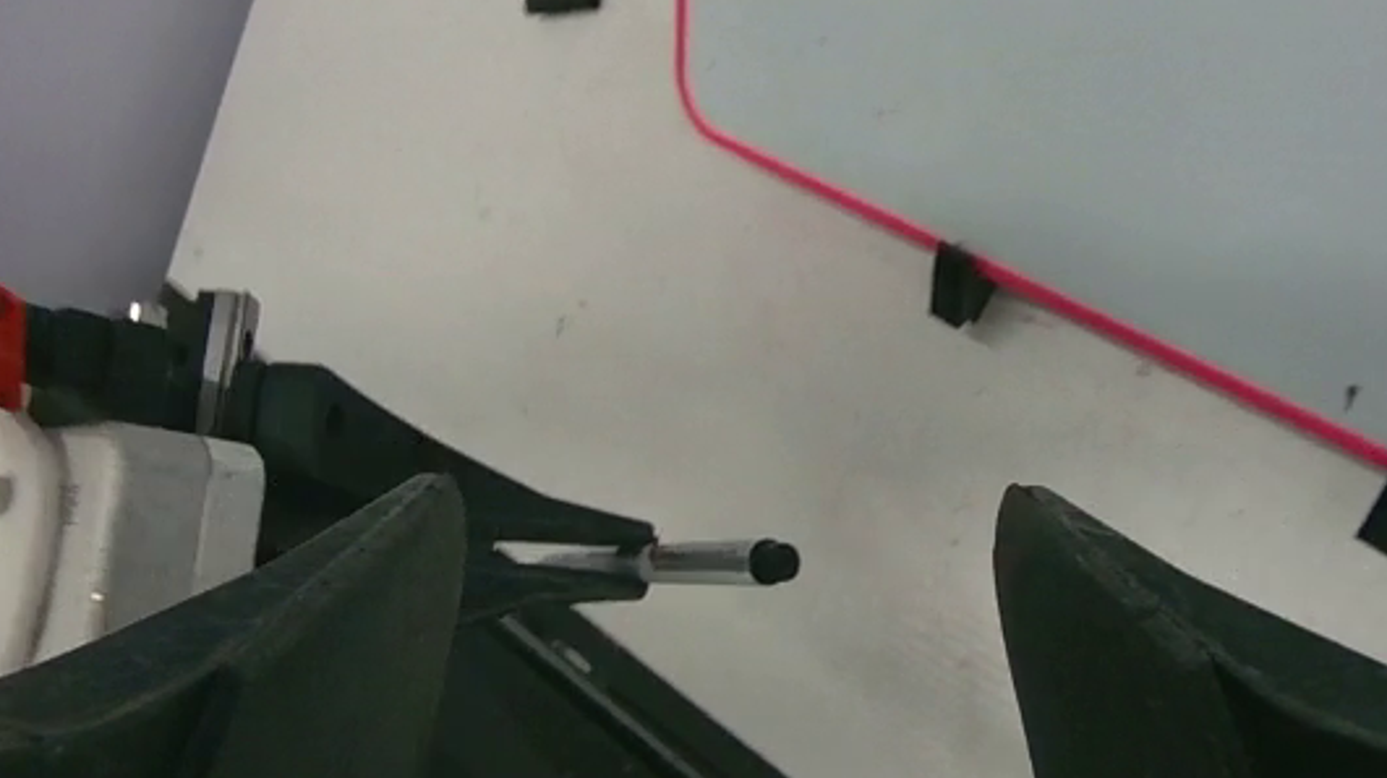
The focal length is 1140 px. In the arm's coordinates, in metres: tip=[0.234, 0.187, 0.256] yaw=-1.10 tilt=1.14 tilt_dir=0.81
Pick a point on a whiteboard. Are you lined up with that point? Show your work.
Whiteboard: at (1338, 35)
Going straight down, the gripper lands at: (1212, 519)
Gap right in the image ≈ 0.055 m
Gap up in the image ≈ 0.115 m
Image right, in the arm's axes = (cos(yaw), sin(yaw)) = (cos(-1.10), sin(-1.10)) = (0.454, -0.891)
Image up, in the arm's axes = (-sin(yaw), cos(yaw)) = (0.891, 0.454)
Move = gap right * image right + gap up * image up = 0.055 * (0.454, -0.891) + 0.115 * (0.891, 0.454) = (0.127, 0.003) m
Target = tip + move = (0.234, 0.187) + (0.127, 0.003) = (0.361, 0.190) m
Distance to move = sqrt(0.127^2 + 0.003^2) = 0.127 m
Lined up (within 0.02 m)? 0.127 >= 0.02, so no
